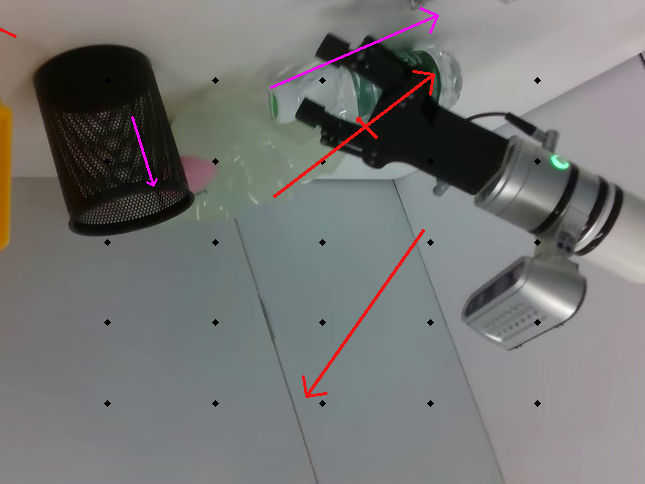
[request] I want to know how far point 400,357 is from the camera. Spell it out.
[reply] Eighty-seven centimetres.
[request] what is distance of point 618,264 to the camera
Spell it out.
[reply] Forty-two centimetres.
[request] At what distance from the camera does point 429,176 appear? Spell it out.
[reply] One hundred centimetres.
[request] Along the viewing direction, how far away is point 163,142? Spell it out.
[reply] Forty centimetres.
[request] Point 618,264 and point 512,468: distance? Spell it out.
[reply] Sixty-two centimetres.
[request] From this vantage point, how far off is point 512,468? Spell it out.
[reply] Ninety-four centimetres.
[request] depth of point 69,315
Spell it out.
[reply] Fifty-three centimetres.
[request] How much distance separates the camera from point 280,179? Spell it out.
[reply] Sixty-seven centimetres.
